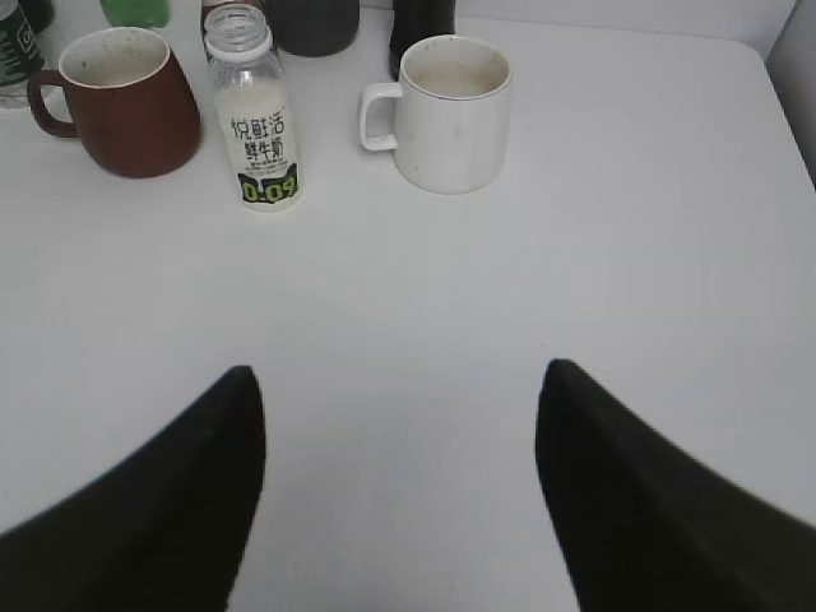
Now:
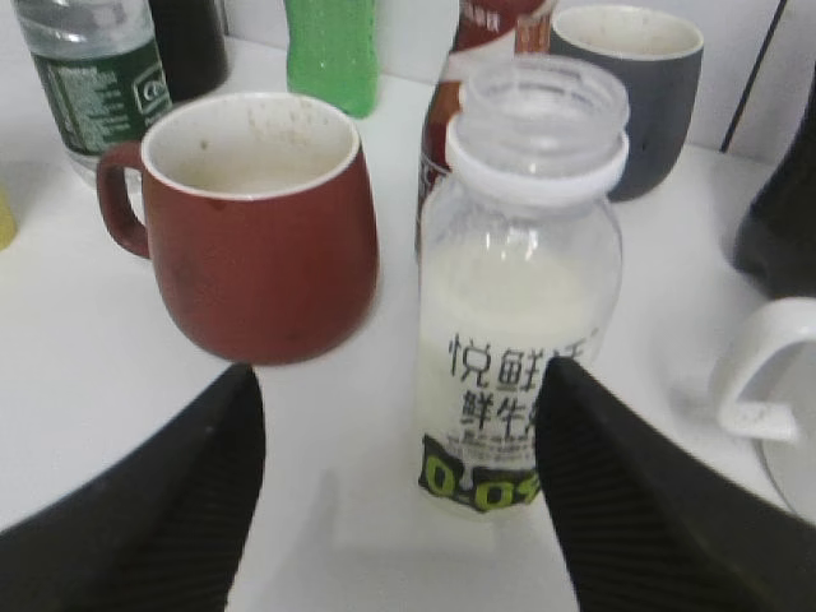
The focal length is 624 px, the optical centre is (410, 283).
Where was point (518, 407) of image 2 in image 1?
[266, 145]
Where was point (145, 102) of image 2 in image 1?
[26, 45]
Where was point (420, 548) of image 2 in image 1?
[250, 224]
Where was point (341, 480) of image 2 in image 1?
[209, 210]
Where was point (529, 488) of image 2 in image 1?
[288, 187]
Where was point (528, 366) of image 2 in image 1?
[262, 125]
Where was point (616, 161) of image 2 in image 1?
[267, 38]
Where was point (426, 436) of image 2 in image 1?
[239, 174]
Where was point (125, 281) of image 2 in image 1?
[56, 153]
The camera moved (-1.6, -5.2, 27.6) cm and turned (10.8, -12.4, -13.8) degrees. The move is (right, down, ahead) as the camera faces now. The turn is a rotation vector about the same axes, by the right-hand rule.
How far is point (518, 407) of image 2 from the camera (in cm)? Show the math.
Same point in image 1: (266, 145)
Lens distortion: small
With the camera's turn undone = (266, 145) rotated by (-10.8, 12.4, 13.8) degrees = (426, 253)
Parallax in y = 253 - 407 = -154 px
Pixels from centre = 253 - 283 = -30 px
Depth = (focal length * move down - pixels from centre * move ahead) / parallax = (624 * (-5.2) - (-30) * 27.6) / (-154) = (-3244.8 - (-828)) / (-154) = -2416.8 / (-154) = 15.7 cm
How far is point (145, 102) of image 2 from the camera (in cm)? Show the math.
Same point in image 1: (26, 45)
Lens distortion: small
With the camera's turn undone = (26, 45) rotated by (-10.8, 12.4, 13.8) degrees = (251, 129)
Parallax in x = 251 - 145 = 106 px
Pixels from centre = 251 - 410 = -159 px
Depth = (focal length * move right - pixels from centre * move ahead) / parallax = (624 * (-1.6) - (-159) * 27.6) / 106 = (-998.4 - (-4388.4)) / 106 = 3390 / 106 = 32.0 cm
